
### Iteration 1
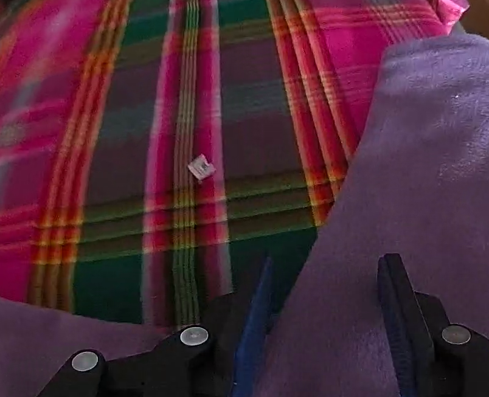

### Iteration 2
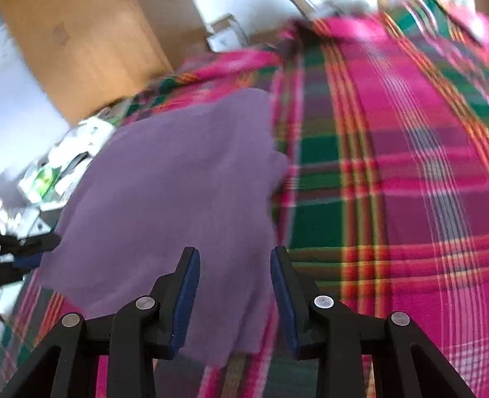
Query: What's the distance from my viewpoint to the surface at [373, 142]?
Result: ~7.8 inches
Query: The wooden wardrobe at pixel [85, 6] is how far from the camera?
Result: ~25.5 inches
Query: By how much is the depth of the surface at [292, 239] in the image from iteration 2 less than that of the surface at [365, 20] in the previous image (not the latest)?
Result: 2.2 inches
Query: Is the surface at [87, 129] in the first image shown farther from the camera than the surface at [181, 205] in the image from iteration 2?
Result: yes
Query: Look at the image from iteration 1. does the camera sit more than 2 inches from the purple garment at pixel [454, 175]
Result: yes
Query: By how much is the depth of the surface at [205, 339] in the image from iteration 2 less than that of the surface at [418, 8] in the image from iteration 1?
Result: 4.3 inches
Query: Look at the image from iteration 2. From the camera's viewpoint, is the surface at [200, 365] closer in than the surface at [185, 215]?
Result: yes
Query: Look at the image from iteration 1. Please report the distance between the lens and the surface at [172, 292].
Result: ~6.0 inches
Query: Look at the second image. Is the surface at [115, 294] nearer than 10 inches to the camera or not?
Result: yes
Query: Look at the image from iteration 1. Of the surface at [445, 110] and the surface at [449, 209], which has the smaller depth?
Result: the surface at [449, 209]
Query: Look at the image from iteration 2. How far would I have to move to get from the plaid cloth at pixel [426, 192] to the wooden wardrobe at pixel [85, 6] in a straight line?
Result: ~46.4 inches
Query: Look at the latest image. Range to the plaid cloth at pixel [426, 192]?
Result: ~5.9 inches
